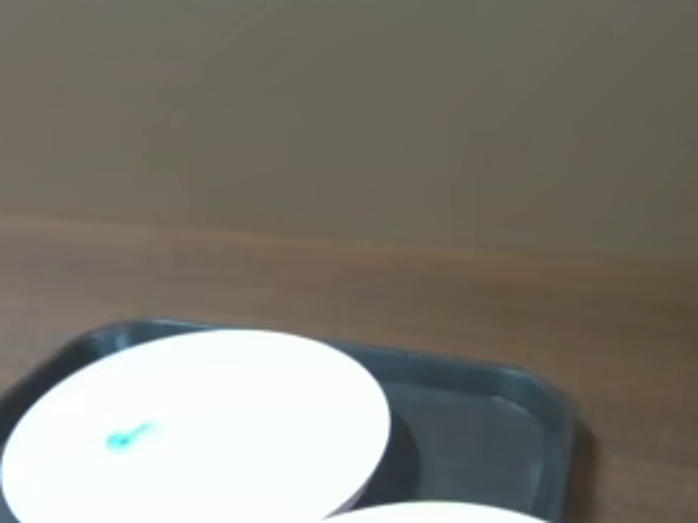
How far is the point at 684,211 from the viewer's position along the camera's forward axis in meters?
0.574

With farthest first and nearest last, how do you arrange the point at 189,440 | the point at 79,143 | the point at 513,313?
the point at 79,143
the point at 513,313
the point at 189,440

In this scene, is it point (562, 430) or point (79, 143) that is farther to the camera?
point (79, 143)

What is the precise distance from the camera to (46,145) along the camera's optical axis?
0.710 meters

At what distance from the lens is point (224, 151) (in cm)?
66.2

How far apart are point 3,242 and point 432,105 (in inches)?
14.41

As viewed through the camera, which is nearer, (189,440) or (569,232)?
(189,440)

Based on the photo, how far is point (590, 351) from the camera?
0.479 metres

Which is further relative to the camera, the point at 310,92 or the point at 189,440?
the point at 310,92

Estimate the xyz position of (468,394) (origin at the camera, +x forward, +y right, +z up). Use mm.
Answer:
(447, 65, -72)

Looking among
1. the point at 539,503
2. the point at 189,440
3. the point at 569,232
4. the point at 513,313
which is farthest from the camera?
the point at 569,232

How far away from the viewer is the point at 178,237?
0.668m

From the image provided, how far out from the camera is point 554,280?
0.563m

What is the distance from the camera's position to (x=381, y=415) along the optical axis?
1.309ft

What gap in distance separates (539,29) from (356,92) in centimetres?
13.9

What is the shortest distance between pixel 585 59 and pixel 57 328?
393 millimetres

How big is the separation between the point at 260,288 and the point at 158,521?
0.766 ft

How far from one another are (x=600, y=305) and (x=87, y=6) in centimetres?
44.6

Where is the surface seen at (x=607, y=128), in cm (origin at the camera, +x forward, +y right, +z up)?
(56.5, 17.9, 9.2)

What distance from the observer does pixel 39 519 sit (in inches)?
14.12

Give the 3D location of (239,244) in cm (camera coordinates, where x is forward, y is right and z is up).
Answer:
(64.5, -8.5, 1.3)

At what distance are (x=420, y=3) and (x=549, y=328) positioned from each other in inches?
9.44

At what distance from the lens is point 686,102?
54.4 cm
